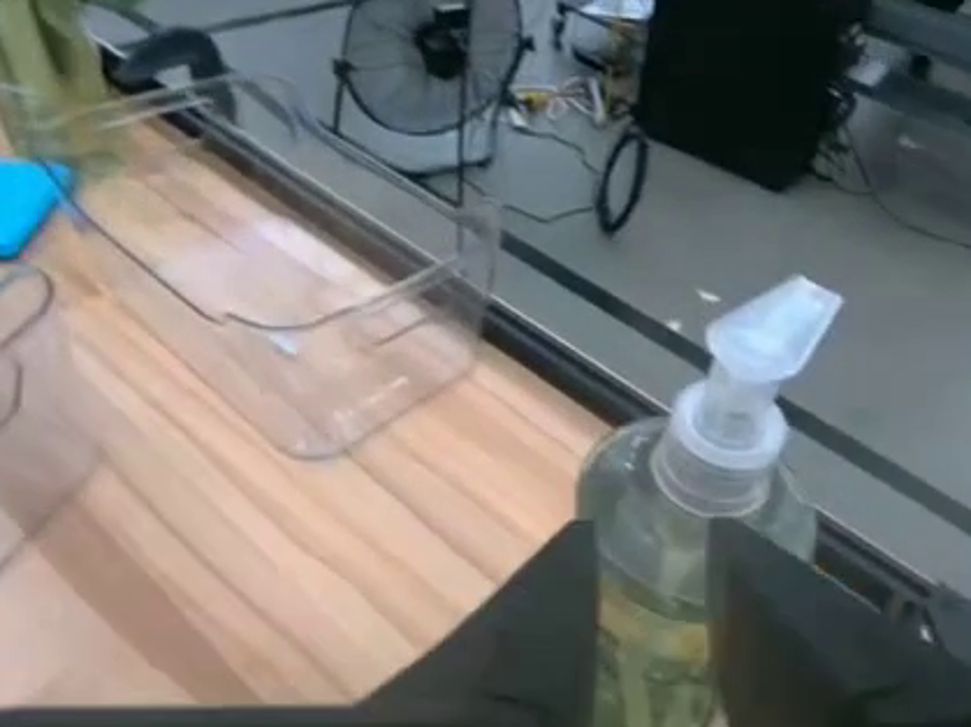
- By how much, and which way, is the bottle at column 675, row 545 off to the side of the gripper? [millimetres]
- Right 11 millimetres
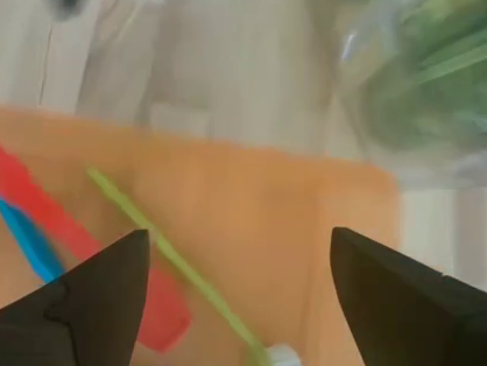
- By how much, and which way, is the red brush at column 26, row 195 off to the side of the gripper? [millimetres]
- Left 108 millimetres
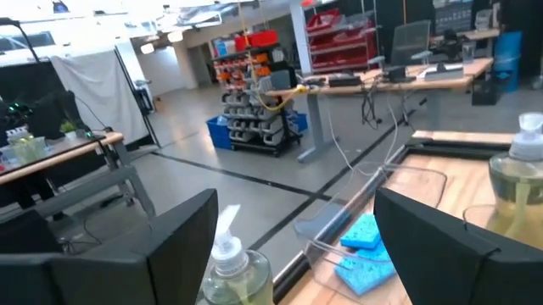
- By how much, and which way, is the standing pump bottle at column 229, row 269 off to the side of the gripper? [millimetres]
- Left 47 millimetres
